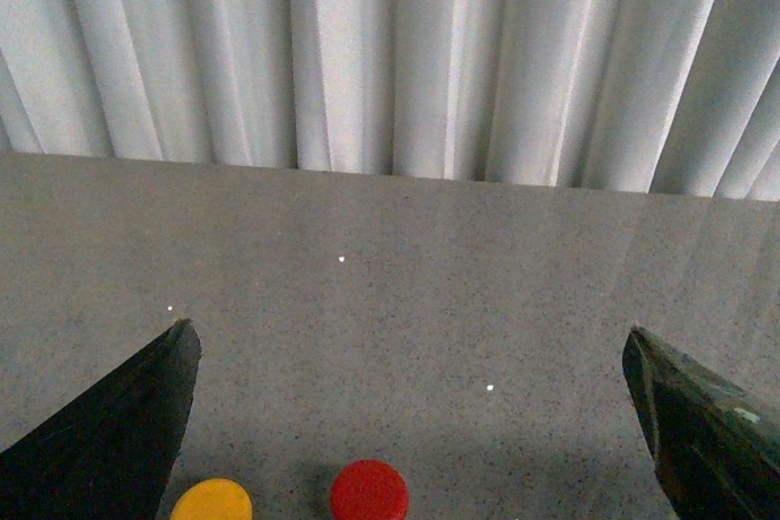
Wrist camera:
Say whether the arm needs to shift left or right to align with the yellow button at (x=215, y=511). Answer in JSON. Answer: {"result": "left"}
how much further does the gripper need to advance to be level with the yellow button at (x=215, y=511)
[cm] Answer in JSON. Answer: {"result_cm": 7.1}
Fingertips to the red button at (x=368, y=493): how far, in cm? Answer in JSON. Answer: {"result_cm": 18.4}
